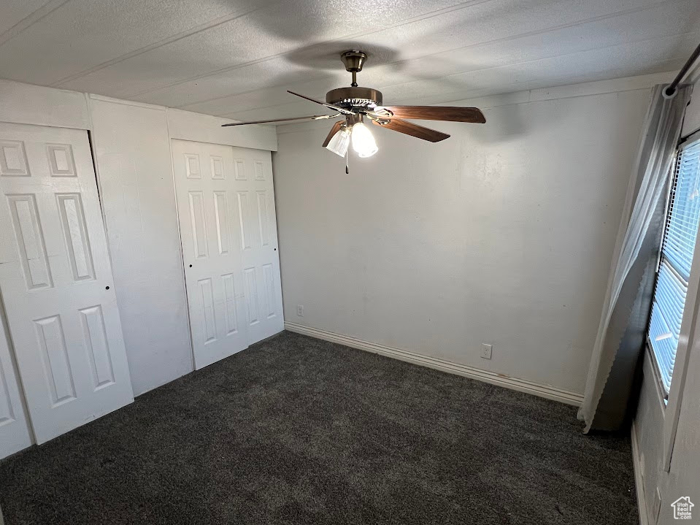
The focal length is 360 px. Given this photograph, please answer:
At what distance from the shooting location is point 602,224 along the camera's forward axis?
7.64ft

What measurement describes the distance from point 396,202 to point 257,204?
57.4 inches

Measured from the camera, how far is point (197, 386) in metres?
2.91

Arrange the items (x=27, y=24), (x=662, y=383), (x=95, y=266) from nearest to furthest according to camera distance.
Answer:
(x=27, y=24) → (x=662, y=383) → (x=95, y=266)

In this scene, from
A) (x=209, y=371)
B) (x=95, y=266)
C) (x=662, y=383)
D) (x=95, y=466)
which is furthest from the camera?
(x=209, y=371)

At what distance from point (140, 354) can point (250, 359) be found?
934 millimetres

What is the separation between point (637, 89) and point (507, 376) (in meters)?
2.11

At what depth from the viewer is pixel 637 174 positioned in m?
1.98

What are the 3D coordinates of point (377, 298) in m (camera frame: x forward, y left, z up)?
(3.37, -0.26, -0.34)

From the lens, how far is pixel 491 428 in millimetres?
2348

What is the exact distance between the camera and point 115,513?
1.77 metres

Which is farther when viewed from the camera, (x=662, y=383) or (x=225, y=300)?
(x=225, y=300)

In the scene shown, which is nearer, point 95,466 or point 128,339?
point 95,466

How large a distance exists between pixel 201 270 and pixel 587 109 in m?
3.15

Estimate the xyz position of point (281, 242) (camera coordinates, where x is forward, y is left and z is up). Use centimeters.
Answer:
(390, 75, 22)

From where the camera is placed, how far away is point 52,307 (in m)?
2.27

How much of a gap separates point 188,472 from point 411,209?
2397mm

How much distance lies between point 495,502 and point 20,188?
10.4 ft

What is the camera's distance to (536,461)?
206 centimetres

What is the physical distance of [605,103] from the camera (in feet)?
7.23

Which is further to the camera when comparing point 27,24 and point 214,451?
point 214,451

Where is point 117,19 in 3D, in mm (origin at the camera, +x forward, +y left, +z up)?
(1300, 850, 888)

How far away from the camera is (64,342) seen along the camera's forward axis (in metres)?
2.34
